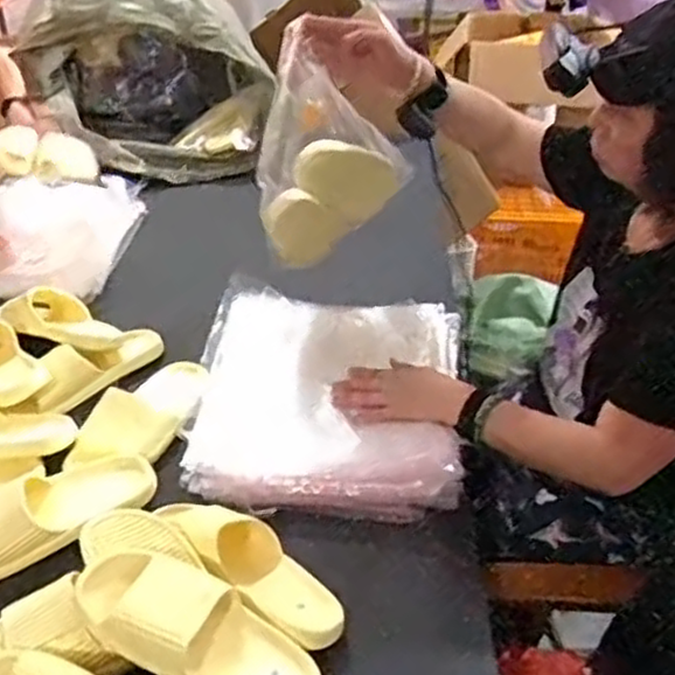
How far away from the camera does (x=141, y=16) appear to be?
174.5 cm

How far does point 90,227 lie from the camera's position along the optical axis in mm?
1517

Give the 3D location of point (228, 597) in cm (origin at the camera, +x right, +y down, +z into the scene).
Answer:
(-10.7, 25.4, 78.8)

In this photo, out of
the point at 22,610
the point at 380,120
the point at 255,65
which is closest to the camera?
the point at 22,610

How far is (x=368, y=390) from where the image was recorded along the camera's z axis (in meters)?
1.169

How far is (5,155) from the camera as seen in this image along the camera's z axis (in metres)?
1.393

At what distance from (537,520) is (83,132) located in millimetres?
1162

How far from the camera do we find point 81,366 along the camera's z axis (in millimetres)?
1112

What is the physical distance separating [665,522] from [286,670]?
2.003ft

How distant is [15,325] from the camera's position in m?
1.198

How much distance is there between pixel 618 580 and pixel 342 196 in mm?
672

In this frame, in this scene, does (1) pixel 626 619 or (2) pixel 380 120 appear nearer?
(1) pixel 626 619

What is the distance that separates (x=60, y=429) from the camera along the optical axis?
1.048m

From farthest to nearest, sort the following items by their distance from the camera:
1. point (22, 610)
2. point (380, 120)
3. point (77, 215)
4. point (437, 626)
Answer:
point (77, 215) > point (380, 120) > point (437, 626) > point (22, 610)

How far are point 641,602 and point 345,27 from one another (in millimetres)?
861

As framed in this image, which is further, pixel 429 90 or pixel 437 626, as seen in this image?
pixel 429 90

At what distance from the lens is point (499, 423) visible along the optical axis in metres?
1.070

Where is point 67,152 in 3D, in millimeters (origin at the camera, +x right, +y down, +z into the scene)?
(-481, -329, 1425)

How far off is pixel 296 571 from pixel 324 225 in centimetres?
54.4

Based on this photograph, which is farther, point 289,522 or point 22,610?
point 289,522

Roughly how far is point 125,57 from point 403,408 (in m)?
1.130

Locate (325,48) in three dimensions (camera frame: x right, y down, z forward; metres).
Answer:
(-0.017, -0.404, 1.130)

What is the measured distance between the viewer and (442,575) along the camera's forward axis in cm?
98.8
